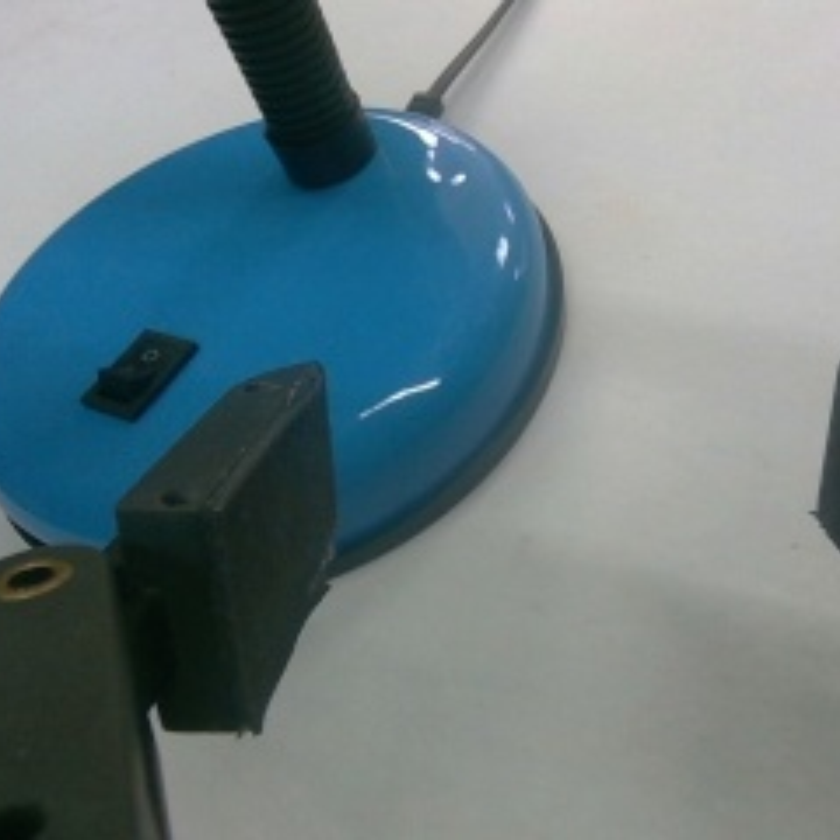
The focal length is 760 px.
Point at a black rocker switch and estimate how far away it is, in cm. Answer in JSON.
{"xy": [131, 383], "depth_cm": 15.2}
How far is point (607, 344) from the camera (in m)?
0.173
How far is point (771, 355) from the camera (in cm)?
16.4
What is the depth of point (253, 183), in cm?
19.1
